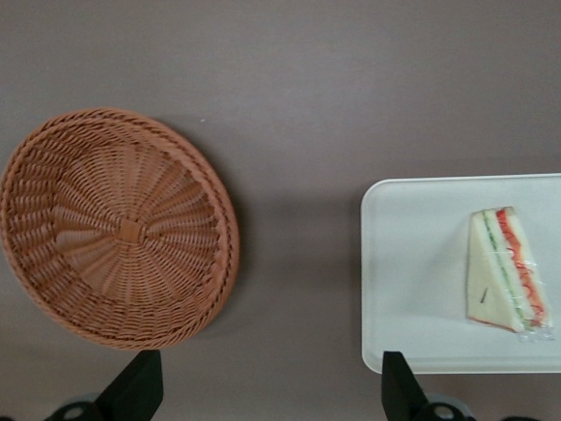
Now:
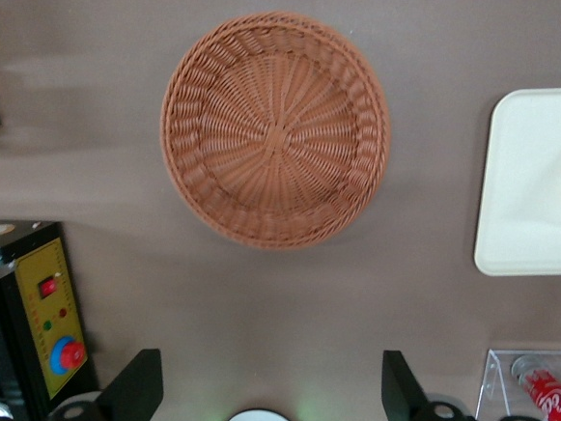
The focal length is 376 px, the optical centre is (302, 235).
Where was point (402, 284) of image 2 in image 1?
[288, 381]
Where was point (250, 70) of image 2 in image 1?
[98, 162]
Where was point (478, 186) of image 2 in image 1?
[358, 278]
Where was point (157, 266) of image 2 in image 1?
[25, 359]
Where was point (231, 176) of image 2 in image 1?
[90, 269]
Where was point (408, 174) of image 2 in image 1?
[280, 265]
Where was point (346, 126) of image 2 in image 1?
[203, 219]
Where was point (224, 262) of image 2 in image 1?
[95, 355]
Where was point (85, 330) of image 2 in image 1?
out of view
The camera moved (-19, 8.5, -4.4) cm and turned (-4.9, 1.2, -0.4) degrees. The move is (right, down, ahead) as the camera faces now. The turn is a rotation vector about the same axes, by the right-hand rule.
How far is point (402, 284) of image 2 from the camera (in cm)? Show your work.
Same point in image 1: (288, 381)
Lens distortion: small
Corrected for the turn = (288, 381) rotated by (4.9, -1.2, 0.4) degrees = (280, 345)
Disparity in x = 280 − 402 = -122 px
Pixels from centre = 280 − 302 = -22 px
Depth = (focal length × move right − pixels from centre × move ahead) / disparity = (376 × (-19) − (-22) × (-4.4)) / (-122) = (-7144 − 96.8) / (-122) = -7240.8 / (-122) = 59.4 cm
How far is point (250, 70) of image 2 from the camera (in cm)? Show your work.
Same point in image 1: (98, 162)
Lens distortion: small
Corrected for the turn = (98, 162) rotated by (4.9, -1.2, 0.4) degrees = (84, 125)
Disparity in x = 84 − 250 = -166 px
Pixels from centre = 84 − 302 = -218 px
Depth = (focal length × move right − pixels from centre × move ahead) / disparity = (376 × (-19) − (-218) × (-4.4)) / (-166) = (-7144 − 959.2) / (-166) = -8103.2 / (-166) = 48.8 cm
